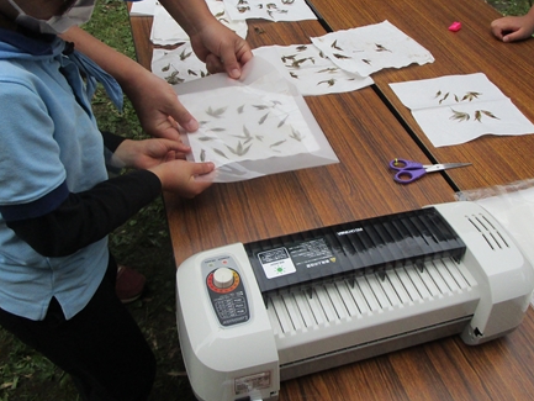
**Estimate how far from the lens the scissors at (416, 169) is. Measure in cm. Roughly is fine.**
Close to 114cm.

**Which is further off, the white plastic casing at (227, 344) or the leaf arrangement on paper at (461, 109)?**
The leaf arrangement on paper is the farther one.

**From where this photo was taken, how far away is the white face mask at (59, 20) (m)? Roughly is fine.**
The camera is 0.88m from the white face mask at (59, 20).

